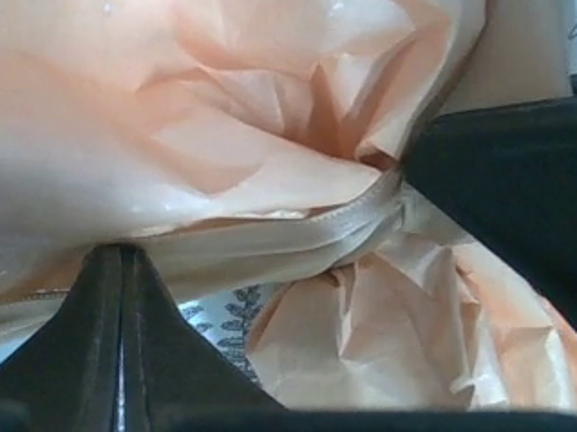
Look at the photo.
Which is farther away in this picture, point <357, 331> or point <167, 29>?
The more distant is point <357, 331>.
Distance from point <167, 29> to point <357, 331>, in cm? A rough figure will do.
About 7cm, straight-line.
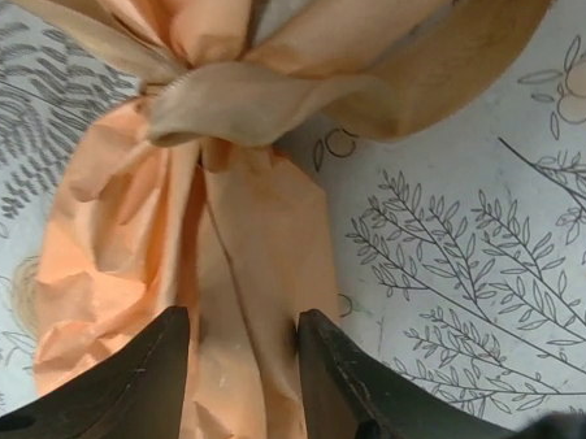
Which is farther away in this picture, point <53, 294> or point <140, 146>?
The more distant is point <53, 294>.
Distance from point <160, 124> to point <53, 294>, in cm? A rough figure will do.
About 8cm, straight-line.
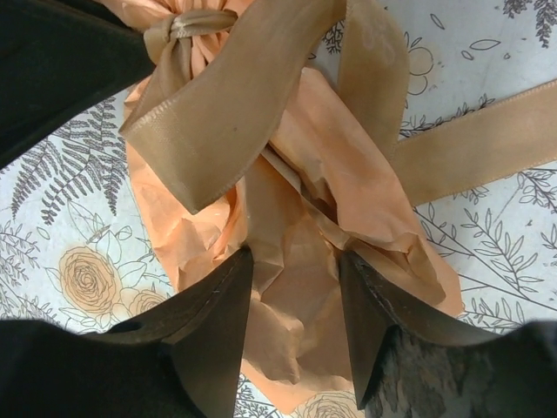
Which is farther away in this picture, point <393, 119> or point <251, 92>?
The more distant is point <393, 119>.
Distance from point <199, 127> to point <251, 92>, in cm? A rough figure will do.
About 2cm, straight-line.
